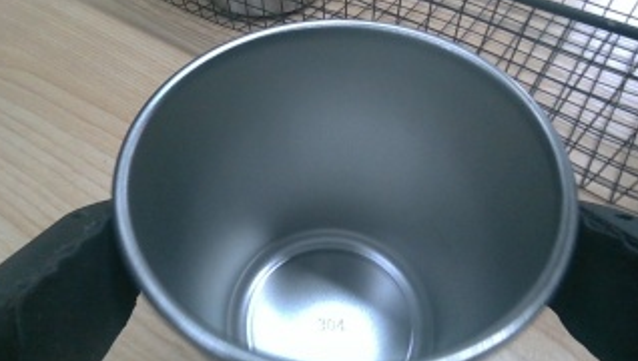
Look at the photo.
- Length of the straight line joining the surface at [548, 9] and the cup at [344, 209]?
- approx. 9.7cm
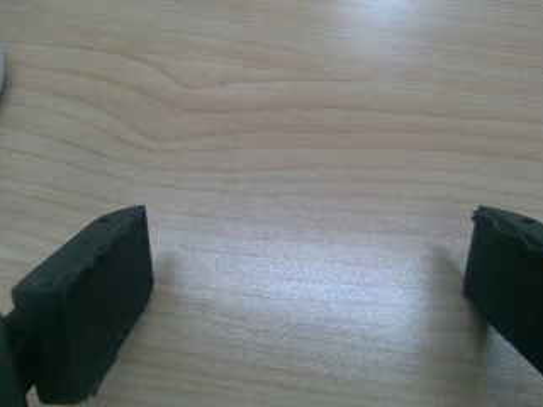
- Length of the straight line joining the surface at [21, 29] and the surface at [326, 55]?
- approx. 12.6cm
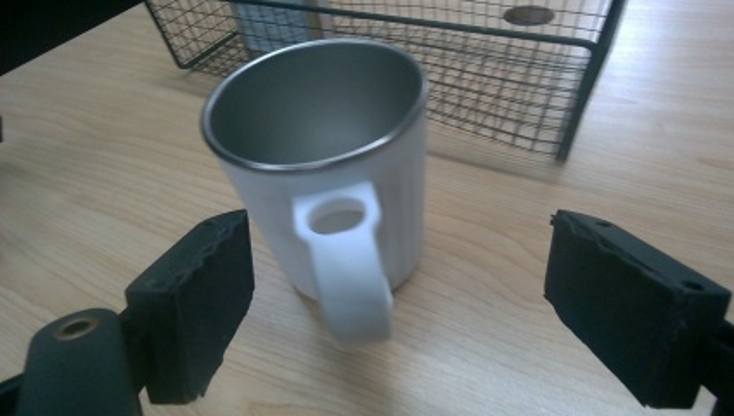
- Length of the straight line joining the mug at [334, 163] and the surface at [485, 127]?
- approx. 19.2cm
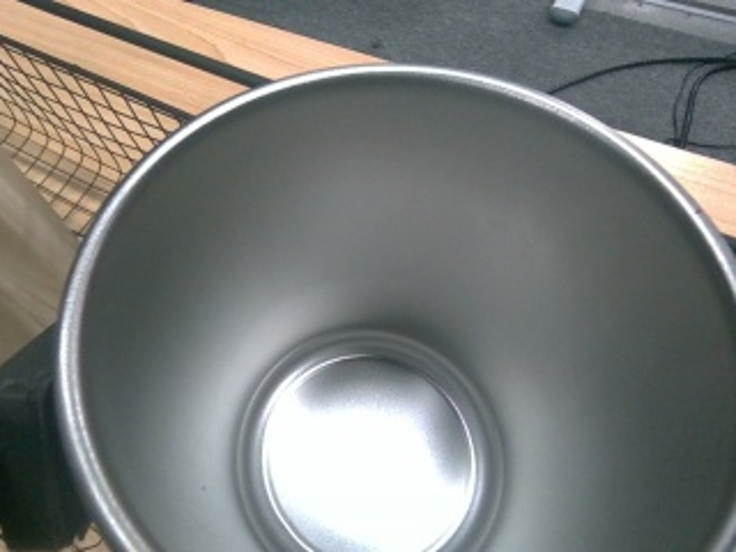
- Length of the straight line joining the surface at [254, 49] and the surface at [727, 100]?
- approx. 136.0cm
